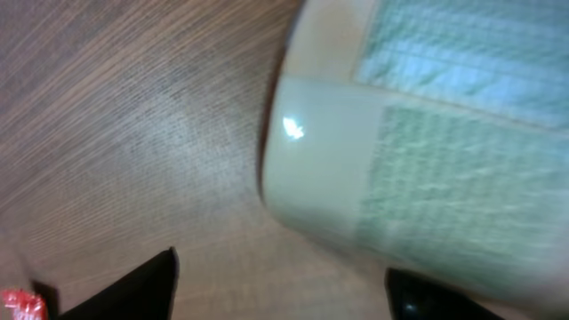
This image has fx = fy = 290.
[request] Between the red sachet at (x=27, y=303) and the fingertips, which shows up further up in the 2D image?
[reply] the fingertips
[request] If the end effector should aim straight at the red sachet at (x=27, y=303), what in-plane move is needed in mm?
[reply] left 173 mm / down 99 mm
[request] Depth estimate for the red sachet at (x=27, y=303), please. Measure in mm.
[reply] 194 mm
